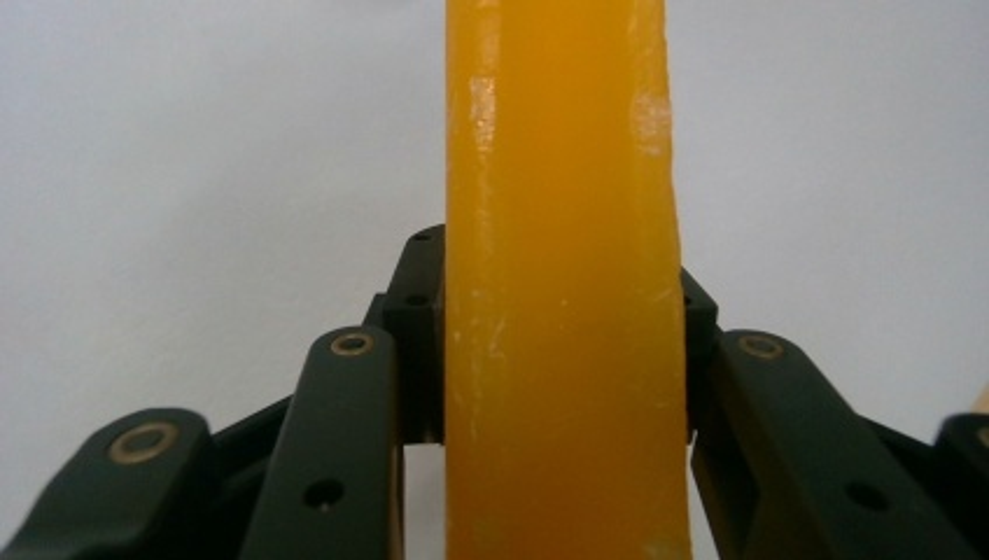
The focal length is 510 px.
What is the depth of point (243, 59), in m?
0.18
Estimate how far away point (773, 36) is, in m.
0.21
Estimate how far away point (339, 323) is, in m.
0.17
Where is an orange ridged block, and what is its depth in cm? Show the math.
Pixel: (567, 393)
Edge pixels: (447, 282), (677, 276)
Size in the image = sqrt((677 - 447)^2 + (282 - 276)^2) = 230 px
Physical size ≈ 3.4 cm
Distance = focal length * physical size / size in the image = 510 * 3.4 / 230 = 7.5 cm
